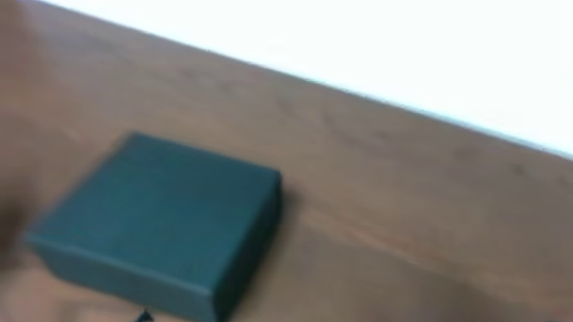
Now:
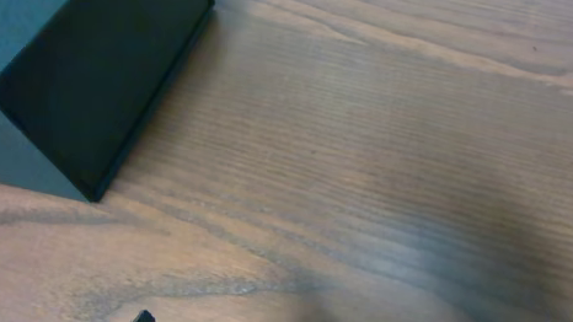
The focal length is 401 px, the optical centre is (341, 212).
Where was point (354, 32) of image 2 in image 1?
[357, 237]
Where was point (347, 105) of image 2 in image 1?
[350, 283]
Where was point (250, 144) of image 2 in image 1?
[298, 304]
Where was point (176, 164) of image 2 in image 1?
[261, 313]
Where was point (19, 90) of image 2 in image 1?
[216, 290]
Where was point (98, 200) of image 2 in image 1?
out of view
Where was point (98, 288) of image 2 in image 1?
out of view
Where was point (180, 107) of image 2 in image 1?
[262, 279]
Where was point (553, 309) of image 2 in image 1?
out of view
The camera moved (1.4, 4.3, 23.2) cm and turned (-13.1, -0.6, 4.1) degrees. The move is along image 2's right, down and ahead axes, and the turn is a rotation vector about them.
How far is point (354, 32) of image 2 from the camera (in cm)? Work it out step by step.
Match in image 1: (357, 237)
Lens distortion: small
Corrected for the turn = (357, 237) rotated by (13.1, 0.6, -4.1) degrees = (360, 143)
Shift in y = 143 - 32 = 111 px
Pixels from centre = 143 - 212 = -69 px
Depth = (focal length * move down - pixels from centre * move ahead) / shift = (401 * 4.3 - (-69) * 23.2) / 111 = (1724.3 - (-1600.8)) / 111 = 3325.1 / 111 = 30.0 cm
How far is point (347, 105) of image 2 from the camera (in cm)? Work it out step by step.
Match in image 1: (350, 283)
Lens distortion: small
Corrected for the turn = (350, 283) rotated by (13.1, 0.6, -4.1) degrees = (356, 190)
Shift in y = 190 - 105 = 85 px
Pixels from centre = 190 - 212 = -22 px
Depth = (focal length * move down - pixels from centre * move ahead) / shift = (401 * 4.3 - (-22) * 23.2) / 85 = (1724.3 - (-510.4)) / 85 = 2234.7 / 85 = 26.3 cm
